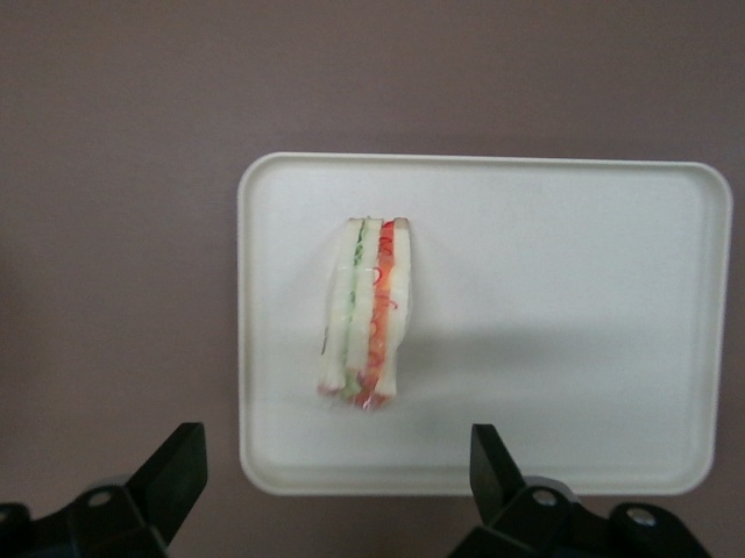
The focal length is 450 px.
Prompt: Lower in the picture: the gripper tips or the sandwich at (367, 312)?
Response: The gripper tips are lower in the picture.

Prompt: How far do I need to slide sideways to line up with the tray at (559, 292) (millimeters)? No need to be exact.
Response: 159 mm to the right.

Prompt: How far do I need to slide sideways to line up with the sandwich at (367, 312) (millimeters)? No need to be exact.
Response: 8 mm to the right.

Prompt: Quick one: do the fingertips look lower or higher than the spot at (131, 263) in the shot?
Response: In the shot, the fingertips appear lower than the spot at (131, 263).

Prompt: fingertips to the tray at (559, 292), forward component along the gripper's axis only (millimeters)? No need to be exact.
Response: Around 197 mm to go.

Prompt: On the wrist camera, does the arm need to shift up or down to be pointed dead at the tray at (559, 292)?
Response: Direction: up.

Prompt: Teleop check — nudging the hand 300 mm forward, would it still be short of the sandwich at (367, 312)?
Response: nope

